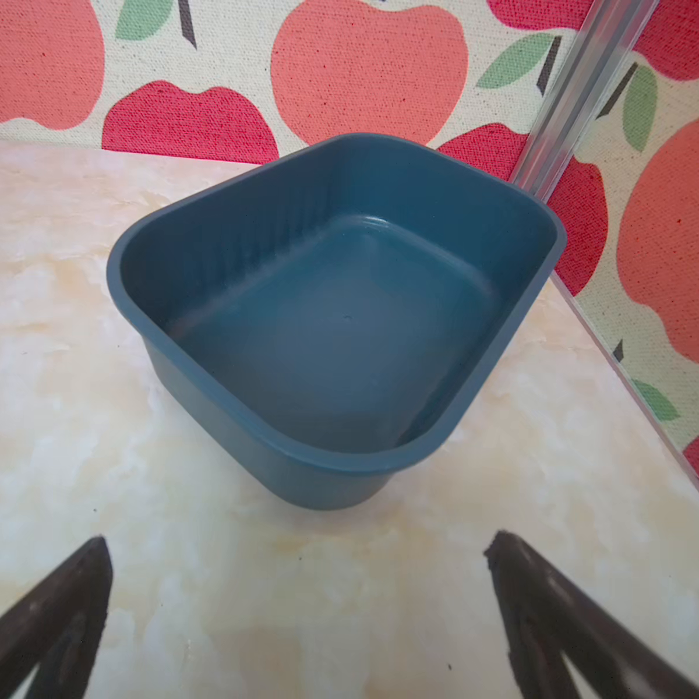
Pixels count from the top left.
Input: Where's the dark blue tub at (324,295) relative to the claw, left or right?
Output: Right
Input: From the fingertips, how far forward (along the gripper axis) is the dark blue tub at (324,295) in mm?
Output: 187 mm
